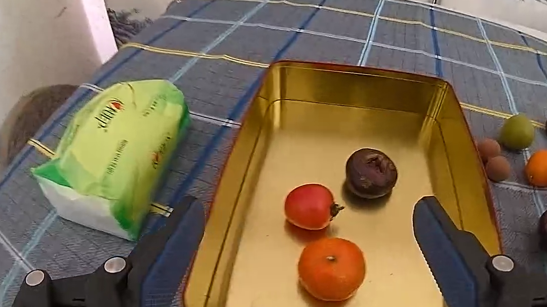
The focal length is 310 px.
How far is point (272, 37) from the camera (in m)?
0.44
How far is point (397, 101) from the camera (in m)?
0.31
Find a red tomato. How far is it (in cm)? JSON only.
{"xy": [310, 207], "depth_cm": 19.8}
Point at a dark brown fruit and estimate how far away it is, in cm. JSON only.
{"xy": [372, 175], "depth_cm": 22.4}
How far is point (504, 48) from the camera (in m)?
0.46
